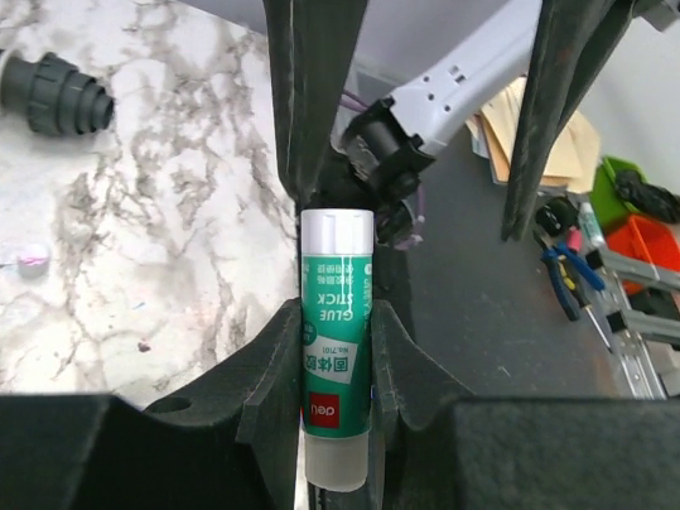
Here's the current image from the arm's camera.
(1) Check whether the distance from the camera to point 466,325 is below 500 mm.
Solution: No
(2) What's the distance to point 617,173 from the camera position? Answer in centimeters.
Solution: 212.0 cm
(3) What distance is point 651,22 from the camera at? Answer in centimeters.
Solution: 70.2 cm
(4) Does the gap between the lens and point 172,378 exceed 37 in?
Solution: No
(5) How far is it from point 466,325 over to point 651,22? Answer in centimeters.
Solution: 54.0 cm
